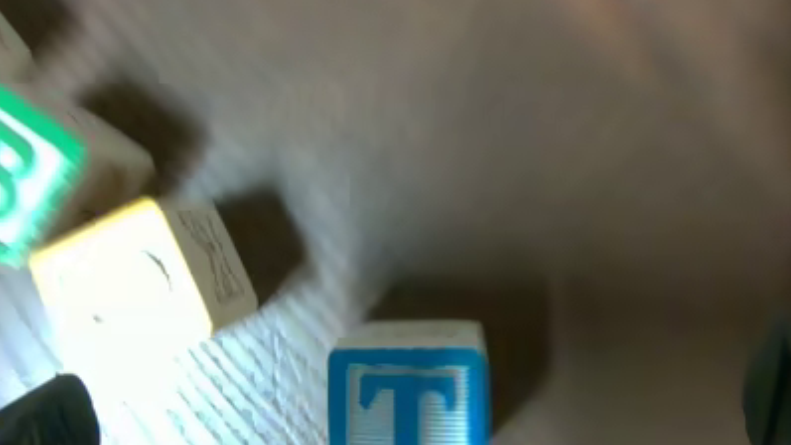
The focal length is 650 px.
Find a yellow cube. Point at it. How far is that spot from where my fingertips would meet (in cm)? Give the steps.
Where the fingertips would meet: pixel (405, 420), depth ≈ 9.5 cm
Yellow cube: pixel (142, 279), depth ≈ 12.7 cm
Forward = object depth − fingertip depth = 12.7 − 9.5 = 3.2 cm
Right of the fingertips ≈ -5.2 cm
Down from the fingertips ≈ -1.6 cm
Straight-line distance = √(forward² + right² + down²) = √(3.2² + (-5.2)² + (-1.6)²) = 6.3 cm
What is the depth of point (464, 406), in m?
0.120
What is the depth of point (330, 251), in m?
0.154
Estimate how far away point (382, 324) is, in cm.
14.6
